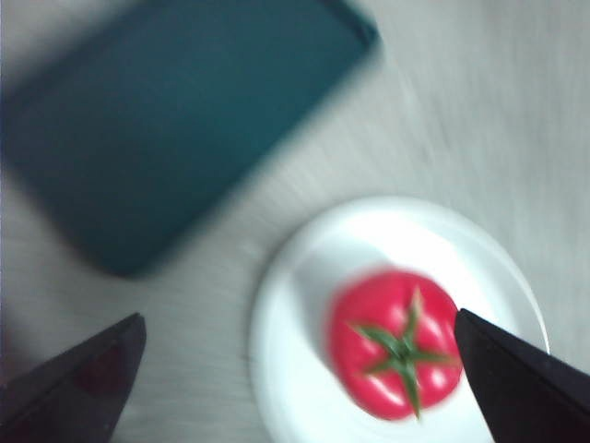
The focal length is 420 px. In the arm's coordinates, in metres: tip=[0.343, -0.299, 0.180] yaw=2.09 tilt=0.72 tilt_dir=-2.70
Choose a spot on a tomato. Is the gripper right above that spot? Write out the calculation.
Tomato: at (392, 345)
Where the gripper would land: (289, 353)
Offset right in the picture ≈ 0.048 m
Offset up in the picture ≈ 0.000 m
Picture right, in the arm's axes = (cos(yaw), sin(yaw)) = (cos(2.09), sin(2.09)) = (-0.496, 0.868)
Picture up, in the arm's axes = (-sin(yaw), cos(yaw)) = (-0.868, -0.496)
Move = offset right · picture right + offset up · picture up = 0.048 · (-0.496, 0.868) + 0.000 · (-0.868, -0.496) = (-0.024, 0.042) m
Target = tip + move = (0.343, -0.299) + (-0.024, 0.042) = (0.319, -0.257) m
Distance to move = √((-0.024)² + 0.042²) = 0.048 m
Lined up (within 0.02 m)? 0.048 ≥ 0.02, so no
